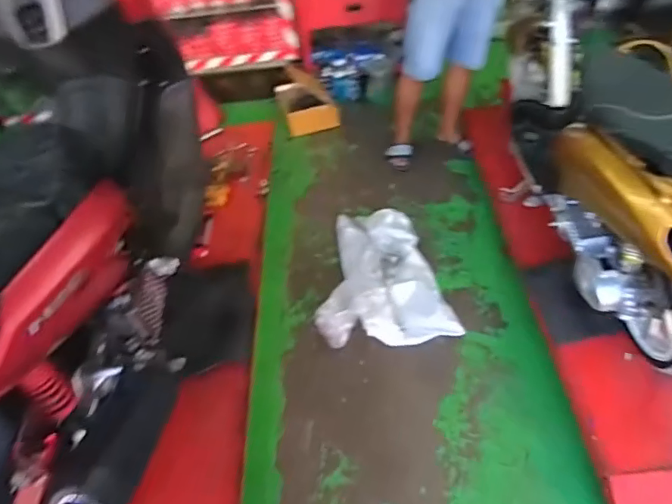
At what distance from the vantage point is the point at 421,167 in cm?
246.2

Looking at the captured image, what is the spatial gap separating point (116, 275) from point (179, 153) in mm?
819

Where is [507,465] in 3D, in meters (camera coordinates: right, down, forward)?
(0.506, 0.628, 1.445)

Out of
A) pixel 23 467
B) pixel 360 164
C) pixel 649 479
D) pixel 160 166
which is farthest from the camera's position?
pixel 360 164

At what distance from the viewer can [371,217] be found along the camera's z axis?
2.220m

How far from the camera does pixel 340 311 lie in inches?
70.79

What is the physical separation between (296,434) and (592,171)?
1145 mm

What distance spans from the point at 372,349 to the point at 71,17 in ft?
4.340

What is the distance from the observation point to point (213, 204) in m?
2.169

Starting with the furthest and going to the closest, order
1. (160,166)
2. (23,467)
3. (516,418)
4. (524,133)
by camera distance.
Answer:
(524,133) > (160,166) > (516,418) > (23,467)

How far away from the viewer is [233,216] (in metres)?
2.078

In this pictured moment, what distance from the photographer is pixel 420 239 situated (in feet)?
6.765

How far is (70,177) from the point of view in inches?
44.77

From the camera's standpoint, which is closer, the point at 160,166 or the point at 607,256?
the point at 607,256

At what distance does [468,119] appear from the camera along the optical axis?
2.582m

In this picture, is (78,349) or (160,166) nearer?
(78,349)

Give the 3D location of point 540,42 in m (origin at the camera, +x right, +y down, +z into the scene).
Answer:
(0.774, -0.794, 1.844)

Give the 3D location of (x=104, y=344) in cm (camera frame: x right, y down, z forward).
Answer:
(-54.4, 21.9, 122.4)

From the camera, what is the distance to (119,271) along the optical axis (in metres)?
1.071

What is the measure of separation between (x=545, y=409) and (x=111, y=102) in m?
1.645

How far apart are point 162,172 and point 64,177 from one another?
0.587m

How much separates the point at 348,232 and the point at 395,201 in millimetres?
342

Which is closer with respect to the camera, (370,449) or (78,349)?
(78,349)
